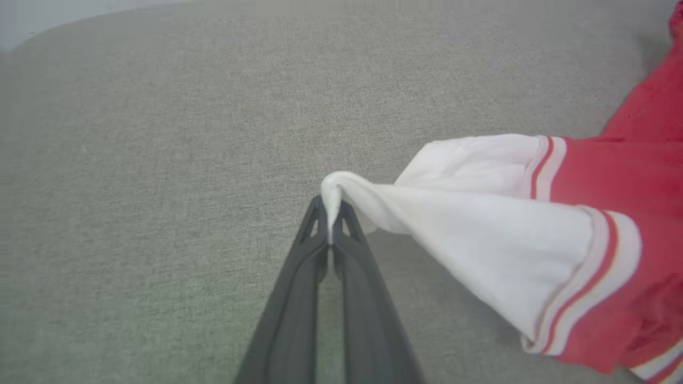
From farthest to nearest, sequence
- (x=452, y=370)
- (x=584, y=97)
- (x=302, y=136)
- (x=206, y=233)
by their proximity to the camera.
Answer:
(x=584, y=97) > (x=302, y=136) > (x=206, y=233) > (x=452, y=370)

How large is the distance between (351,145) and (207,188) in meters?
0.091

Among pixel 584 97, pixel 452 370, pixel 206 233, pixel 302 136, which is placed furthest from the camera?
pixel 584 97

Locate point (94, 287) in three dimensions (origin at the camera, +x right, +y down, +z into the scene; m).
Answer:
(-0.124, 0.053, 0.125)

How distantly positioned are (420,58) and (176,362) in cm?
25.6

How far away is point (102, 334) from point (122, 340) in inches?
0.42

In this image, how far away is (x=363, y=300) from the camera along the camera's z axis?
64 mm

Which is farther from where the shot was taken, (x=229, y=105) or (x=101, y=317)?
(x=229, y=105)

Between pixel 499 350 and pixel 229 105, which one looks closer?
pixel 499 350

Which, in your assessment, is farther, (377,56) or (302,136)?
(377,56)

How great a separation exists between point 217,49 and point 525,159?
0.843 feet

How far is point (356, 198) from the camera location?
9.7 cm

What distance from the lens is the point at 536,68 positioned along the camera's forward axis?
0.214 m

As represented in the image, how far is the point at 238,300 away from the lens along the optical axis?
124 millimetres

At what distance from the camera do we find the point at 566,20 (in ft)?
0.874

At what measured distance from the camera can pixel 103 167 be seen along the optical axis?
161mm

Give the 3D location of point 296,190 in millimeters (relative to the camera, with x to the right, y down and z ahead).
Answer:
(-26, 4, 153)

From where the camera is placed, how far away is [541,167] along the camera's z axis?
151mm

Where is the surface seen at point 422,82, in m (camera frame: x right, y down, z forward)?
(0.063, -0.078, 0.202)

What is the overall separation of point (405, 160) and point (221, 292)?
12.6 centimetres

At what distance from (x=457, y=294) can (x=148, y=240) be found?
0.536 ft

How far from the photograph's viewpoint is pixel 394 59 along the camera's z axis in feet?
0.718

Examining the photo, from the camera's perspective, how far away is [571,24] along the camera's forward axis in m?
0.261
